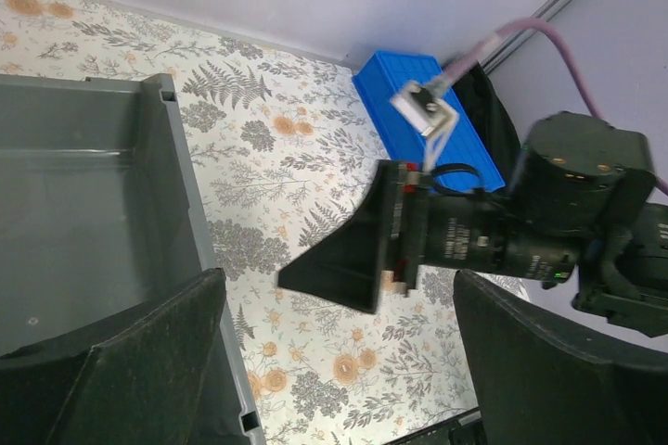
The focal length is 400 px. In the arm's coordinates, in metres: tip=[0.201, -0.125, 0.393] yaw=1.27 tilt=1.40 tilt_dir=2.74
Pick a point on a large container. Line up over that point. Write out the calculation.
Large container: at (80, 236)
Where the gripper would land: (171, 388)
Error right in the picture ≈ -0.132 m
Error up in the picture ≈ 0.156 m
Picture right, in the arm's axes = (cos(yaw), sin(yaw)) = (cos(1.27), sin(1.27)) = (0.296, 0.955)
Picture up, in the arm's axes = (-sin(yaw), cos(yaw)) = (-0.955, 0.296)
Move = error right · picture right + error up · picture up = -0.132 · (0.296, 0.955) + 0.156 · (-0.955, 0.296) = (-0.188, -0.080) m
Target = tip + move = (0.201, -0.125) + (-0.188, -0.080) = (0.013, -0.205) m
Distance to move = √((-0.188)² + (-0.080)²) = 0.204 m
Lined up before moving (within 0.02 m)? 0.204 ≥ 0.02, so no
